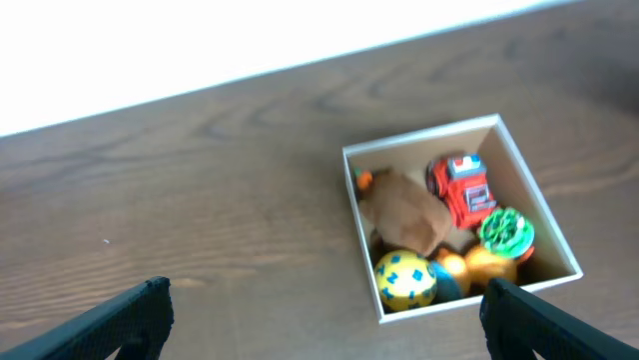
how far away is the yellow ball located at 404,271 from the red truck located at 455,174
roughly 13.5cm
How do the yellow ball located at 404,271 and the container located at 477,135 compare, which is closer to the camera?
the yellow ball
Would the brown plush located at 409,215 go between two walls 20cm apart? Write 1 for yes and 0 for no.
1
Based on this photo, what's the distance between the brown plush located at 409,215 and the container located at 477,135?
roughly 13.8cm
How far away does the brown plush located at 409,215 sit from the point where this was shot?
roughly 35.1cm
